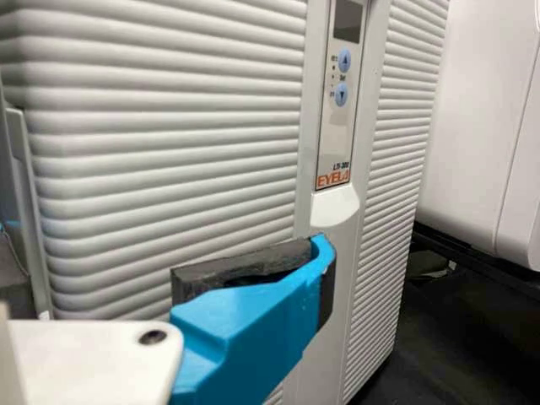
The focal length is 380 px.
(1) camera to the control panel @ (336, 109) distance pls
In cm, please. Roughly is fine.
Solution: 23
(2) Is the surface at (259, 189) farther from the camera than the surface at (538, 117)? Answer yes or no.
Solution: no
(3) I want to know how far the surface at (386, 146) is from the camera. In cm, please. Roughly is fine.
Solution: 28
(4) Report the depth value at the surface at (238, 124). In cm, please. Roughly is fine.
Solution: 17
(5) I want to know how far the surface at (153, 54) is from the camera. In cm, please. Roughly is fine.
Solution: 14
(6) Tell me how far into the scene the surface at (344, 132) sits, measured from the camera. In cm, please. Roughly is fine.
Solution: 24
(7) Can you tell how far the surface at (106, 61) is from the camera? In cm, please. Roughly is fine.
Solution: 13
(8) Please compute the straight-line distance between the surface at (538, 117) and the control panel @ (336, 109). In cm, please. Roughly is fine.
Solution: 20
